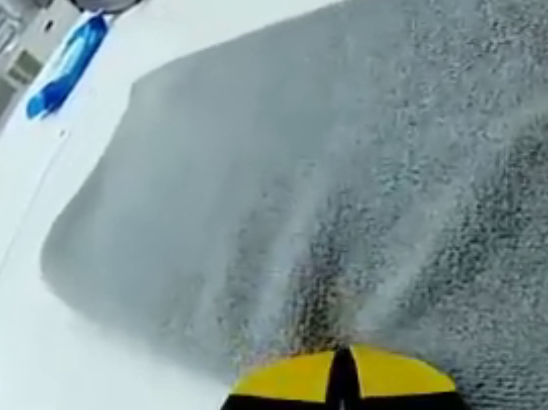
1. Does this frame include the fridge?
no
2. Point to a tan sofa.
The camera can't see the tan sofa from here.
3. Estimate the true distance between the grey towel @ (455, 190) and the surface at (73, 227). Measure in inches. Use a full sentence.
Measured point to point, the grey towel @ (455, 190) and the surface at (73, 227) are 10 in apart.
